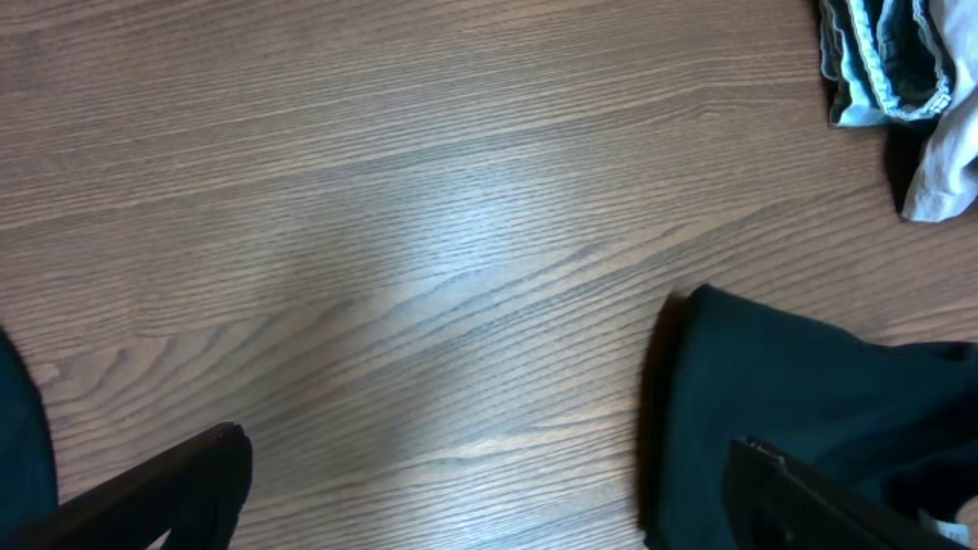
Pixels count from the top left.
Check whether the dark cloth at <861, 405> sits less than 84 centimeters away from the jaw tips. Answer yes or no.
yes
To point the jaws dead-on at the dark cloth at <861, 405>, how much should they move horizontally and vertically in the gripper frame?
25.3 centimeters right; 15.5 centimeters down
